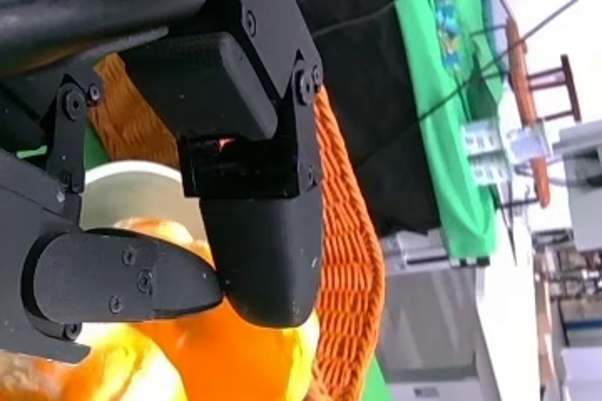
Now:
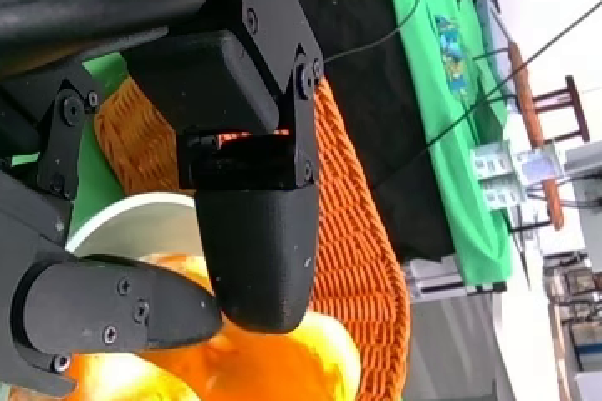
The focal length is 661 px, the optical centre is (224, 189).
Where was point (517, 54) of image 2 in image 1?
[514, 31]
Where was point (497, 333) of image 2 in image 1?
[478, 305]
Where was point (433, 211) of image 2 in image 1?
[422, 185]
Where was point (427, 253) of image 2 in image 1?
[413, 225]
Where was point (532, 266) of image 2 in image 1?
[519, 242]
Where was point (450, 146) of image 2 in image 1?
[441, 121]
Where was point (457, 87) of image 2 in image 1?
[451, 63]
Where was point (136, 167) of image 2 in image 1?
[120, 134]
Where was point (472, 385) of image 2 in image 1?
[457, 355]
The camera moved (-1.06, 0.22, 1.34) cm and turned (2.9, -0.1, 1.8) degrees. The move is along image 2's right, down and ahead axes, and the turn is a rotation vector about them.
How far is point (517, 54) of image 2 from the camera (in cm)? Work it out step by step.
Match in image 1: (514, 31)
Lens distortion: small
Without the rotation = (514, 31) rotated by (-2.9, 0.1, -1.8) degrees = (508, 57)
Shift in x = 508 - 517 = -9 px, too small to triangulate
Estimated depth ≈ 128.6 cm
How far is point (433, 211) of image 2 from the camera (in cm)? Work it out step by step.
Match in image 1: (422, 185)
Lens distortion: small
Without the rotation = (422, 185) rotated by (-2.9, 0.1, -1.8) degrees = (424, 212)
Shift in x = 424 - 433 = -9 px, too small to triangulate
Estimated depth ≈ 102.1 cm
